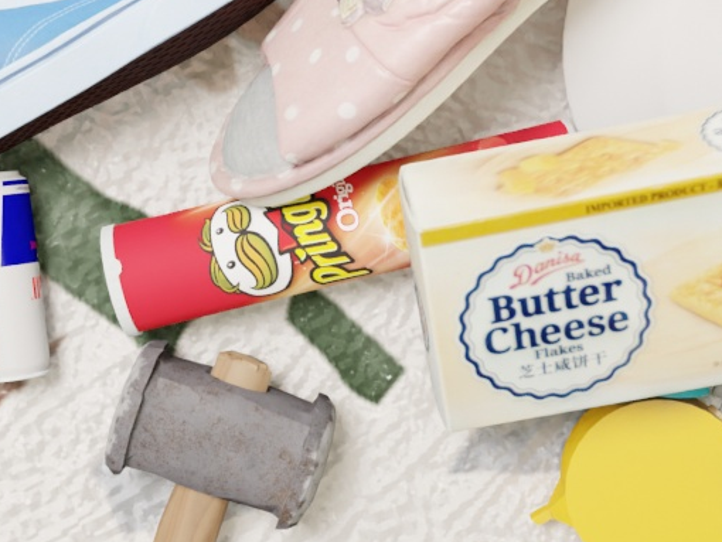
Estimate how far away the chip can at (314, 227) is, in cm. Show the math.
Opposite edges: (99, 243), (565, 132)
Real size across the line of sight ≈ 21.6 cm
Size in pixels = √((565 - 99)² + (243 - 132)²) = 479 px
Focal length ≈ 1300 px
Depth = focal length · real size / size in pixels = 1300 · 21.6 / 479 = 58.6 cm
